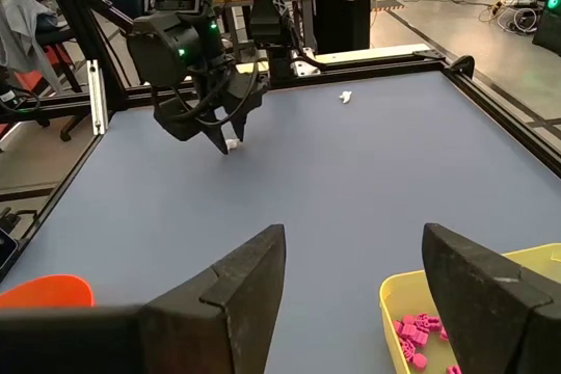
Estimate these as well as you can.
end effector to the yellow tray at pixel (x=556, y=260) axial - 6.6 in
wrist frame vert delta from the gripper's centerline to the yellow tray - 4.6 in down
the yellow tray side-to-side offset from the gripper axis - 8.0 in to the right
